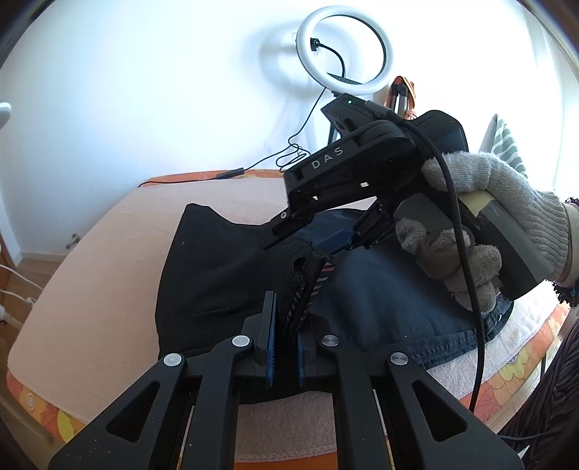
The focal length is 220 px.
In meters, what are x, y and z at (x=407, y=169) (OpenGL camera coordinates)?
(0.075, 0.044, -0.117)

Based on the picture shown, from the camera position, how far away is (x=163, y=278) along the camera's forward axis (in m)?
0.223

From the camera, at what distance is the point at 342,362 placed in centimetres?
6.4

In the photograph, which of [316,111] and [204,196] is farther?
[316,111]

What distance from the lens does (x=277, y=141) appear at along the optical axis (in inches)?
22.00

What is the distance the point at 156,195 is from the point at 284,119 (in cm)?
37.1

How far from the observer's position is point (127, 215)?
35.9 cm

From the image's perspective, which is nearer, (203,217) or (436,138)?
(436,138)

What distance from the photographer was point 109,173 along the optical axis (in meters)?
0.521

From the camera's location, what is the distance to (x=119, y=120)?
439 mm

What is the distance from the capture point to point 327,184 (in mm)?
127

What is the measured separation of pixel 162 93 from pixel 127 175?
27.4 centimetres

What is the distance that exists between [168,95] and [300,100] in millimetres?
352

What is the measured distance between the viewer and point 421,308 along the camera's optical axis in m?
0.199

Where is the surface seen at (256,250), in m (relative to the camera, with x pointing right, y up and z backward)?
(-0.033, -0.012, -0.260)

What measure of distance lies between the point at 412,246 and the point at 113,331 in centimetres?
28.3

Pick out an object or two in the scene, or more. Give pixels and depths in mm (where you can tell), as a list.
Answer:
- pink towel-covered table [119, 253]: 267 mm
- blue garment [391, 300]: 210 mm
- ring light [344, 51]

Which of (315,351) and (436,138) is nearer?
(315,351)
